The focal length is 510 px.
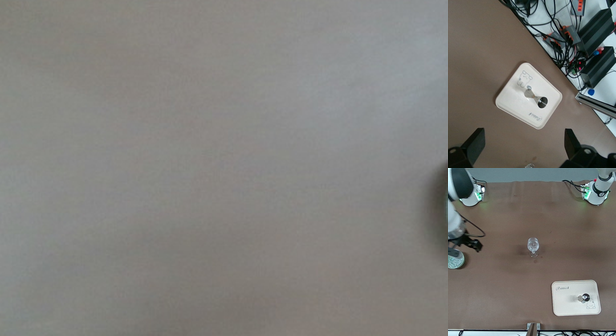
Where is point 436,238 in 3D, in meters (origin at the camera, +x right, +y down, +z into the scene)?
(0.233, 0.078, 0.534)

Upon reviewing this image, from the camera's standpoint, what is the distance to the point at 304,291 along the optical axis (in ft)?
1.80

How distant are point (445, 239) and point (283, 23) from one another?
0.963 ft

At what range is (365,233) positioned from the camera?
1.776 ft

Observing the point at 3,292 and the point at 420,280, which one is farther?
the point at 3,292

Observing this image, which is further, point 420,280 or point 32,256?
point 32,256

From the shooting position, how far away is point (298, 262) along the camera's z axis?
21.62 inches

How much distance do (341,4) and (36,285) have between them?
1.446 ft

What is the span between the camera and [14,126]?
1.873 feet

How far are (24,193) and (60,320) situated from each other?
0.464 ft

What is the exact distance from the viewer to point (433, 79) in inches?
20.86

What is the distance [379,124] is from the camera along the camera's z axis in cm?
53.7

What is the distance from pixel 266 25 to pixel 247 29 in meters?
0.02

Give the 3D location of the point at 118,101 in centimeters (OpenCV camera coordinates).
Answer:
(-10.7, -6.9, 56.0)

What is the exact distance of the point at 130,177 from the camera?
1.844 ft

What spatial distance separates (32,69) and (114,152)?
0.390 feet

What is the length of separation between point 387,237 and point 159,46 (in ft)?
1.04

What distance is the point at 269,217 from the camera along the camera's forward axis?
0.55 metres

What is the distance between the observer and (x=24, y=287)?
0.58 m

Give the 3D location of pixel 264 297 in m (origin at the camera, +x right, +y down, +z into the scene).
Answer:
(0.045, 0.141, 0.554)

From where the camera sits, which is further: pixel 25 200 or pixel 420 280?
pixel 25 200
